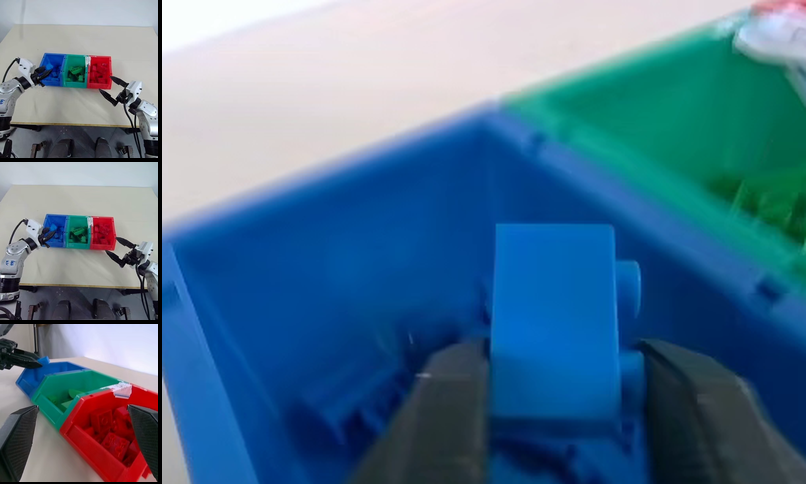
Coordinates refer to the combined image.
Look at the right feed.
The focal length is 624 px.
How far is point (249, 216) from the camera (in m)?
0.173
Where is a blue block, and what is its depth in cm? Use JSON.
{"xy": [553, 343], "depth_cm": 9.4}
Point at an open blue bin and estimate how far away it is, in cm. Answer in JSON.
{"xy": [192, 336], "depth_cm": 14.5}
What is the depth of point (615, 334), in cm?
9.3
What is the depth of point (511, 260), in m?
0.100
